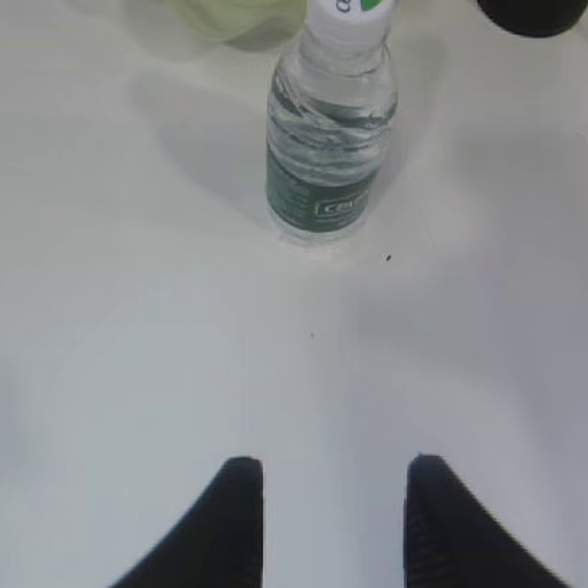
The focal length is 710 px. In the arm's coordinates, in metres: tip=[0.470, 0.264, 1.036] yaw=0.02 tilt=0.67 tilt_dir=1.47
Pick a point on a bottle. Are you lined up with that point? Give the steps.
Bottle: at (329, 137)
Going straight down, the gripper lands at: (278, 529)
Offset right in the image ≈ 0.013 m
Offset up in the image ≈ 0.165 m
Image right, in the arm's axes = (cos(yaw), sin(yaw)) = (cos(0.02), sin(0.02)) = (1.000, 0.020)
Image up, in the arm's axes = (-sin(yaw), cos(yaw)) = (-0.020, 1.000)
Move = offset right × image right + offset up × image up = 0.013 × (1.000, 0.020) + 0.165 × (-0.020, 1.000) = (0.010, 0.165) m
Goal = tip + move = (0.470, 0.264) + (0.010, 0.165) = (0.480, 0.429) m
Length of the move = √(0.010² + 0.165²) = 0.165 m
Lined up (within 0.02 m)? 0.165 ≥ 0.02, so no
